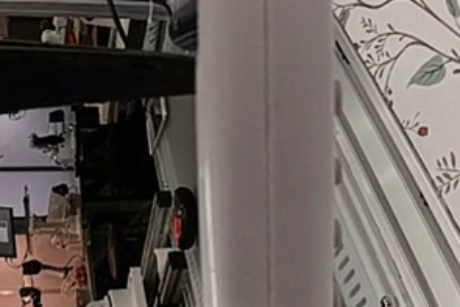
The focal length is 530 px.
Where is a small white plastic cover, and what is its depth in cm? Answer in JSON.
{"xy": [265, 24], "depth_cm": 5.9}
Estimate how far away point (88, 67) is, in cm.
8.3
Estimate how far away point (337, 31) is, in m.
0.37
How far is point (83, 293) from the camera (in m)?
3.19
